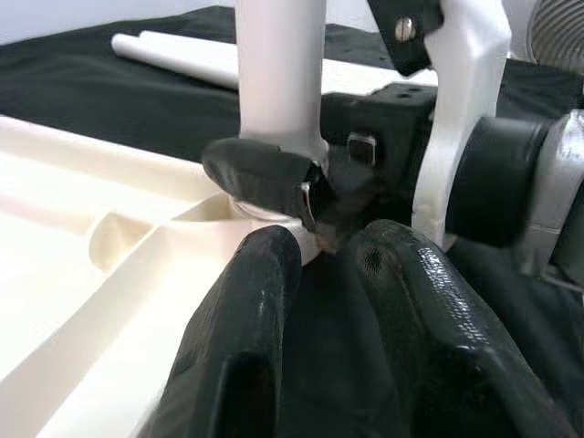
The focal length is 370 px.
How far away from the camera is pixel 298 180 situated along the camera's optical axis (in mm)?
126

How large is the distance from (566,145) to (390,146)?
0.169ft

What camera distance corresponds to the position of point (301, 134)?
15.8 cm

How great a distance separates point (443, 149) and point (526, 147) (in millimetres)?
25

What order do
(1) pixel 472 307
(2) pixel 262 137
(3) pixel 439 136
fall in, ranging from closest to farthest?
(1) pixel 472 307 < (3) pixel 439 136 < (2) pixel 262 137

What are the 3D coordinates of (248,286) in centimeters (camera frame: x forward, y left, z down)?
(6.5, 0.8, 1.2)

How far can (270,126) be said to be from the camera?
0.155 metres

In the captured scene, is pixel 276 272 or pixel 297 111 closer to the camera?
pixel 276 272

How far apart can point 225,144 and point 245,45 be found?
0.129ft

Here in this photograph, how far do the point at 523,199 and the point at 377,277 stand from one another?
0.062 m

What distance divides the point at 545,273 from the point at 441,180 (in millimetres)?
45

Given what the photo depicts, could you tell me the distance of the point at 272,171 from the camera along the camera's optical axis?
0.133m

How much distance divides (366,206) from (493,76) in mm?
58

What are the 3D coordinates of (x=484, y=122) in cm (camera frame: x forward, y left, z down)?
(12.1, -6.2, -3.2)

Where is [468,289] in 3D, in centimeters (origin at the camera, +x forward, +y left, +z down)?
(6.5, -3.0, 1.2)

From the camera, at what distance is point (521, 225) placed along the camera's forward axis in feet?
0.382

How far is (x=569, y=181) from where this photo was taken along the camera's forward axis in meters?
0.103

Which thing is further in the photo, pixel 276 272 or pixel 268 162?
pixel 268 162

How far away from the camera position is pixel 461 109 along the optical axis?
4.36 inches

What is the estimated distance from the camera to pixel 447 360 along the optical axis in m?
0.058

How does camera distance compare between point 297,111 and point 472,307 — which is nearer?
point 472,307

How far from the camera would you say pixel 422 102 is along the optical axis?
12.6 centimetres

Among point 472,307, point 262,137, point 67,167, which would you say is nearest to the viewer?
point 472,307
